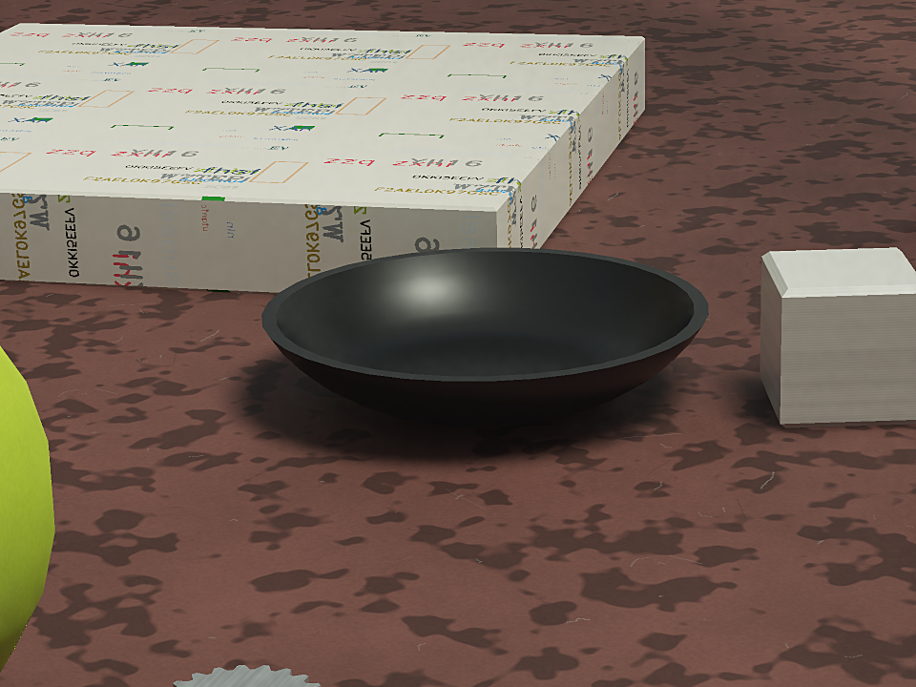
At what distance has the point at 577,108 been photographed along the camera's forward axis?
0.670 meters

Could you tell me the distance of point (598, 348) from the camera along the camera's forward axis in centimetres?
53.4

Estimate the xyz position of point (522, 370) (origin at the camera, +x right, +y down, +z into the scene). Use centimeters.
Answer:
(1.4, 0.6, 52.3)

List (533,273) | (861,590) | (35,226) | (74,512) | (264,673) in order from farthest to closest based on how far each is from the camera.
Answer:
1. (35,226)
2. (533,273)
3. (74,512)
4. (861,590)
5. (264,673)

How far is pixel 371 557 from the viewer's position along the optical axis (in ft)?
1.444

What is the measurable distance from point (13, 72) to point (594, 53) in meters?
0.172

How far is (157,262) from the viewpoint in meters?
0.598

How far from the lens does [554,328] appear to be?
1.791 ft

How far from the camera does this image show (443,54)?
74.3cm

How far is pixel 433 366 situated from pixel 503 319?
0.030 metres

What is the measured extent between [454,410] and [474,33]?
31.0 cm

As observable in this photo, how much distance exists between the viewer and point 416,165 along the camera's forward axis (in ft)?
2.014

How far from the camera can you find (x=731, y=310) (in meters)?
0.573

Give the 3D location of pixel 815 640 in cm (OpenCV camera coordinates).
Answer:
(5.8, 4.8, 40.3)

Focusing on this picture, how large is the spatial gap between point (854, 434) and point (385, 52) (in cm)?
29.3

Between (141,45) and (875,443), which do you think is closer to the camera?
(875,443)

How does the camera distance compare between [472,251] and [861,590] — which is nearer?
[861,590]

